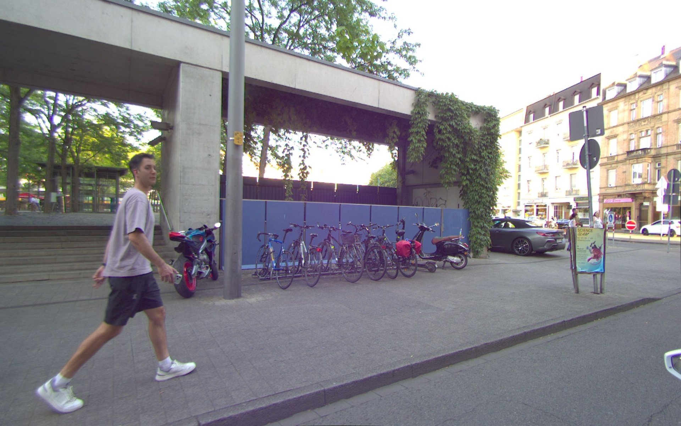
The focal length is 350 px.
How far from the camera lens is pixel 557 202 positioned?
5458 centimetres

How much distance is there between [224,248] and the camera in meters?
5.53

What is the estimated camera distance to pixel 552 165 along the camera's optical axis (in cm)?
5429

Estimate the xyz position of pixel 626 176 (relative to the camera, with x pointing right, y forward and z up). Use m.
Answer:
(33.52, 41.33, 4.41)

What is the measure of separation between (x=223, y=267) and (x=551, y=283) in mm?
6668

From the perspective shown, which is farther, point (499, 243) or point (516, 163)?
point (516, 163)

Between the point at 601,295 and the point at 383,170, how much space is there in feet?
112

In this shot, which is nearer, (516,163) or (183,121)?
(183,121)

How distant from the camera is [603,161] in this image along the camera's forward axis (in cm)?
4551

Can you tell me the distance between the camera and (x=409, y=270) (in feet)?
26.0

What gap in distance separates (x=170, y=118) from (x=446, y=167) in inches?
316

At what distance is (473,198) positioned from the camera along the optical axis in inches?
463

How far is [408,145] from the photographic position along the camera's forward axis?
1029cm

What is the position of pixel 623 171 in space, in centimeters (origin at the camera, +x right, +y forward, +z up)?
(3339, 4165, 508)

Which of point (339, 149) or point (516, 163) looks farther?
point (516, 163)

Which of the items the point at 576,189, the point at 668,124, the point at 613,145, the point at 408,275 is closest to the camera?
the point at 408,275

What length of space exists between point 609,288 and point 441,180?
17.8 ft

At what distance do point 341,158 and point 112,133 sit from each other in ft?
61.5

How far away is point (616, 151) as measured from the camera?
143 feet

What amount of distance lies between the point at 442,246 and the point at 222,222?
228 inches

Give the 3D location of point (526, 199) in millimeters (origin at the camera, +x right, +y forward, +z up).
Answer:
(31659, 60217, 2619)

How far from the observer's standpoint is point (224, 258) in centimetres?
550

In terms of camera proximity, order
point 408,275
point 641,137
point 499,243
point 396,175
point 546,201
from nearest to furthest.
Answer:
point 408,275 < point 499,243 < point 396,175 < point 641,137 < point 546,201
